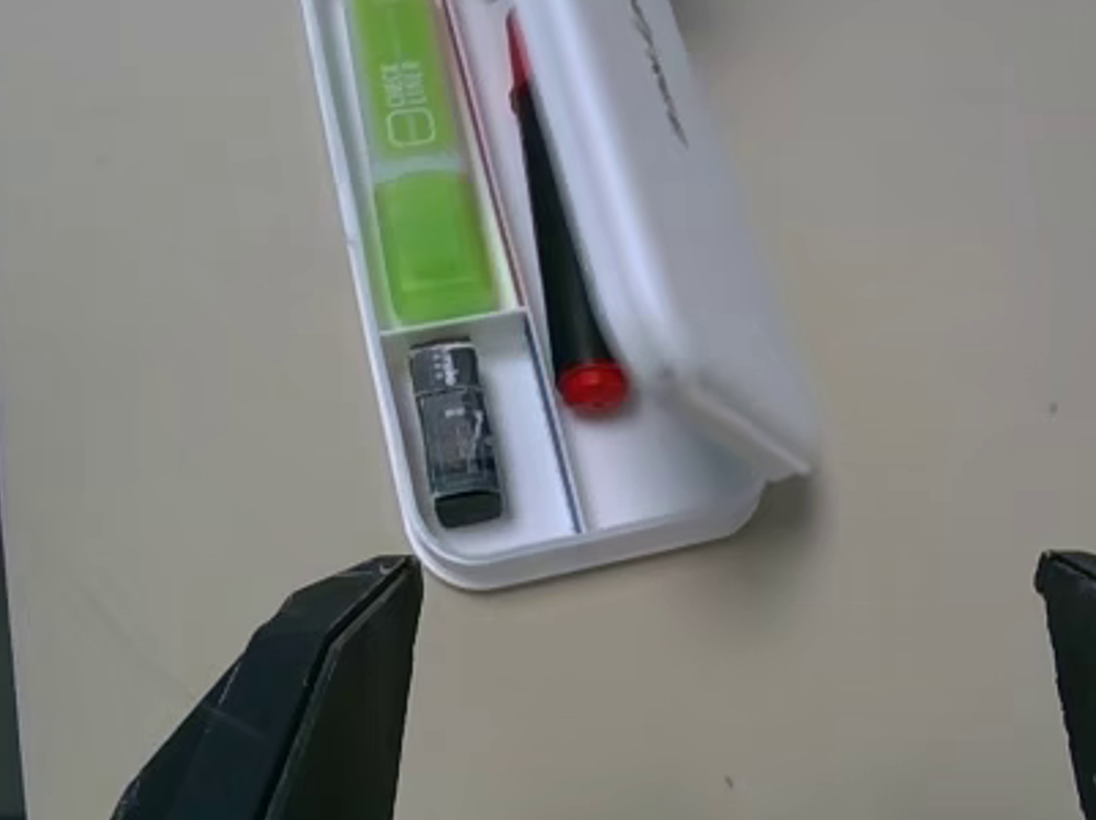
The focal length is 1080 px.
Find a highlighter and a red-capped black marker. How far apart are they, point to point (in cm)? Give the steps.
Highlighter: pixel (430, 252), depth: about 26.3 cm
Red-capped black marker: pixel (588, 375), depth: about 24.8 cm
Difference across the image: about 5.1 cm
Depth difference = 26.3 - 24.8 = 1.5 cm
Distance = sqrt(difference across the image^2 + depth difference^2) = sqrt(5.1^2 + 1.5^2) = 5.3 cm
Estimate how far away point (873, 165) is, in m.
0.294
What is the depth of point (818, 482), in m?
0.259
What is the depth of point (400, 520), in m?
0.245
